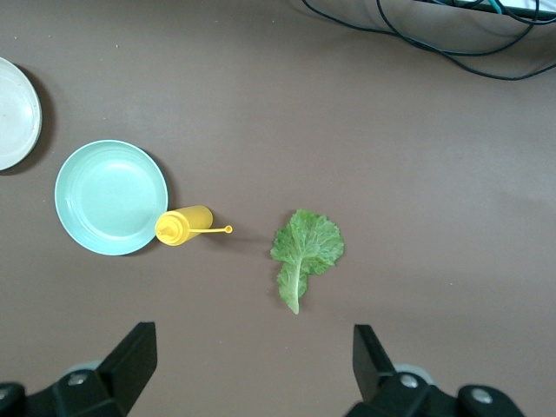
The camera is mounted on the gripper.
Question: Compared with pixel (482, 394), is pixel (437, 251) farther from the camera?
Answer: yep

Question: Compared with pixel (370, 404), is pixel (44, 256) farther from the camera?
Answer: yep

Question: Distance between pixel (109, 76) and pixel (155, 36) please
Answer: 10.5 centimeters

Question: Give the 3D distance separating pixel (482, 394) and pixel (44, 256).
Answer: 71.3 centimeters

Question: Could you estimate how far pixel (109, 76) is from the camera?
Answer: 58.1 centimeters

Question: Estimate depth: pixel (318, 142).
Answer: 58.1 centimeters

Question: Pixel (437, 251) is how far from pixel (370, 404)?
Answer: 56.1 centimeters

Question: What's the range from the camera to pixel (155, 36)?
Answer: 57.4 centimeters

